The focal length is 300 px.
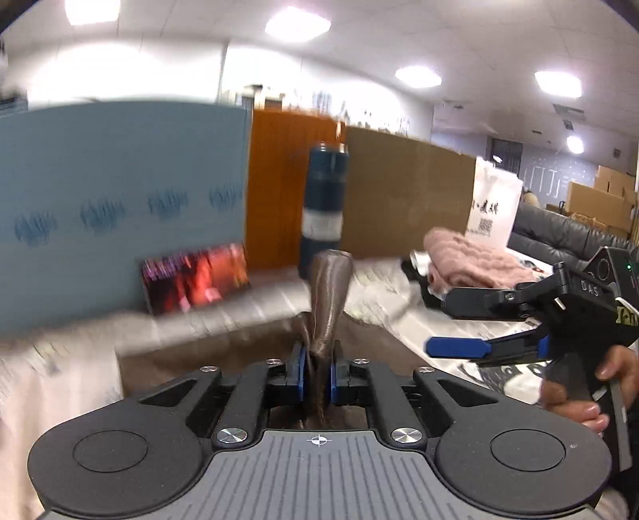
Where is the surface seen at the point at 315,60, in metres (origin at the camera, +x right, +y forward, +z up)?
(-0.082, 3.415, 3.010)

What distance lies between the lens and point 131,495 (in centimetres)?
3.5

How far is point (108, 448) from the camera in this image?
4.5cm

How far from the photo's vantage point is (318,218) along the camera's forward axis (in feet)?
1.470

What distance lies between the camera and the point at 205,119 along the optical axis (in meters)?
0.321

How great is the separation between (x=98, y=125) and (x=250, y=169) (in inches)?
9.71

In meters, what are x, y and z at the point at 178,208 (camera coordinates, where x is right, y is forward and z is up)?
(-0.180, 0.341, 0.083)

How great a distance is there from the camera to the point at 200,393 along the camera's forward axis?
0.076 metres

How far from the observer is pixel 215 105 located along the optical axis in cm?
32.2

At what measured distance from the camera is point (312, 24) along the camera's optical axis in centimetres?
245.3

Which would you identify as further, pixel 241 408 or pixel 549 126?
pixel 549 126

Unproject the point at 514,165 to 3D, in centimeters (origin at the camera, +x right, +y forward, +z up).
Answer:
(370.7, 455.3, 207.9)

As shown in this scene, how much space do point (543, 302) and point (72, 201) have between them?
1.450ft

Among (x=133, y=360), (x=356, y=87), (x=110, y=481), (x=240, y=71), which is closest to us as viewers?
(x=110, y=481)

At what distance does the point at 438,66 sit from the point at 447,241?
3861mm

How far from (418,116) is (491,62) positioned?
2236 mm

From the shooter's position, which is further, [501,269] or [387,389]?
[501,269]

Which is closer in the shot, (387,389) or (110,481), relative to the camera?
(110,481)

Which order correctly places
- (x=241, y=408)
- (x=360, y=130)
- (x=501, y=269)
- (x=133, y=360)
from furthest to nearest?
1. (x=360, y=130)
2. (x=501, y=269)
3. (x=133, y=360)
4. (x=241, y=408)

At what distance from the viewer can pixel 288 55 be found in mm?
3233

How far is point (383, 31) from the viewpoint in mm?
2402

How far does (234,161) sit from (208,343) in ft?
0.830
